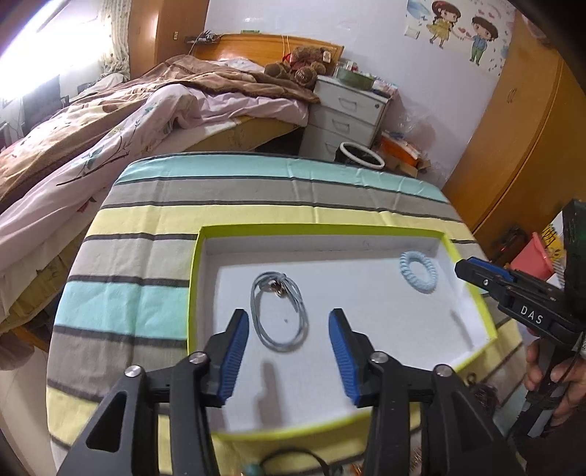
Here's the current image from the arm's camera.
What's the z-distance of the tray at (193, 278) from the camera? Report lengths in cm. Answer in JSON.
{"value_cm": 14.4}
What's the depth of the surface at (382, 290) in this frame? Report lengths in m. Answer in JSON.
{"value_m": 0.203}
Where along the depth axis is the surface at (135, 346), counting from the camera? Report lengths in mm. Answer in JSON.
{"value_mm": 126}
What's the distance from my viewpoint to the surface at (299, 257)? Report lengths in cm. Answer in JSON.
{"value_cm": 20.7}
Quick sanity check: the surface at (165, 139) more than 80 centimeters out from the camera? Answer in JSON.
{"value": false}
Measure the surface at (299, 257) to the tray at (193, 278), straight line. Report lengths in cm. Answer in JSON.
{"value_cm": 9.8}
